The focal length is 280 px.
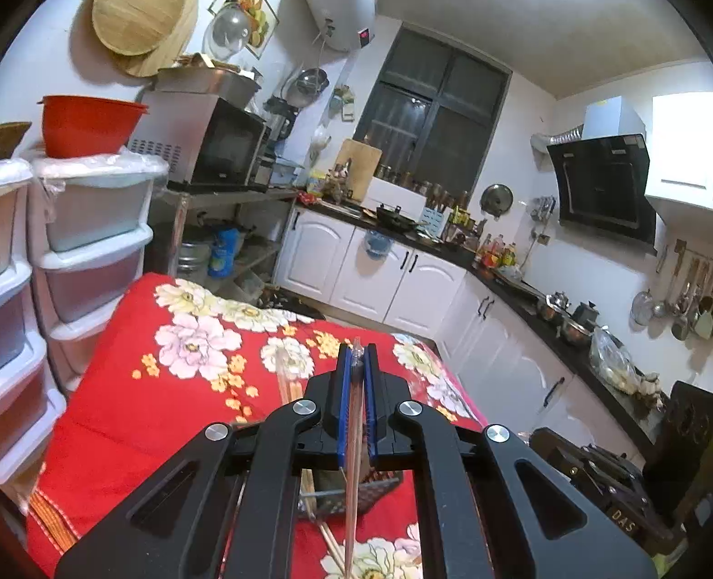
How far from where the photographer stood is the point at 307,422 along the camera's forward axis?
0.240 ft

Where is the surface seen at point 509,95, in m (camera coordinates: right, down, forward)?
(1.406, -1.777, 1.836)

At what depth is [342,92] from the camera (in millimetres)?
1748

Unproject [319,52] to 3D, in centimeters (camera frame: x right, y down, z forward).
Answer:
(-26.9, -173.3, 150.1)

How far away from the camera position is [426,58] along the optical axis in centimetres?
187.5

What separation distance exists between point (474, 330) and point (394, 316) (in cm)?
61.8

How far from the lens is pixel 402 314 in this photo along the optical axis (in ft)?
6.380

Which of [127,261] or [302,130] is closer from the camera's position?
[127,261]

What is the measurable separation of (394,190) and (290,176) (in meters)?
0.940

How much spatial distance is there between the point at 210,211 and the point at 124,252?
93.7 centimetres

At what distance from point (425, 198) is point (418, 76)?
46.97 inches

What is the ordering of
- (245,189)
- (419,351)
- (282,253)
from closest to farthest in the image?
(419,351), (245,189), (282,253)

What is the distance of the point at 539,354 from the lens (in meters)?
0.910

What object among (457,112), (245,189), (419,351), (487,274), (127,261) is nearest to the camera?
(127,261)

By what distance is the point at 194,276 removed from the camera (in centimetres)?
78.2

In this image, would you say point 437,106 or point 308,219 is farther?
point 437,106

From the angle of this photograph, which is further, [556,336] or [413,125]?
[413,125]

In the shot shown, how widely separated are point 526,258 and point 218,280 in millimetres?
2111

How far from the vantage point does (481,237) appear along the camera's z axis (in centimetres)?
216.5

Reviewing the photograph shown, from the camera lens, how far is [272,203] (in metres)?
1.694

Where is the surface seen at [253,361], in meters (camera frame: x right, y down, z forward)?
(-0.185, 0.129, 0.468)

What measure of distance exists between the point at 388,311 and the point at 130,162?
5.742ft

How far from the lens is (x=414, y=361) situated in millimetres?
682
